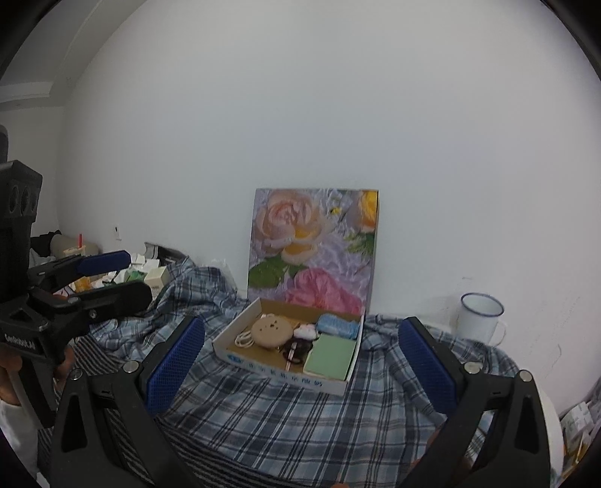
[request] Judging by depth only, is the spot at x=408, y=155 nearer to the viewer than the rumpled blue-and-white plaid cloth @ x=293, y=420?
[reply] No.
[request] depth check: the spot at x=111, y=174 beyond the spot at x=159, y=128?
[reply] Yes.
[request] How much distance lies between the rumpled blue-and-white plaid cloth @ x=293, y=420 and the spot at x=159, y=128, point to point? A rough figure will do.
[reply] 94 cm.
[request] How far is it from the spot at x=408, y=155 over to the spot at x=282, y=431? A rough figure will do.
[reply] 55 cm.
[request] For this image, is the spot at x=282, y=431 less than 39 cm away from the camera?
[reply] Yes.
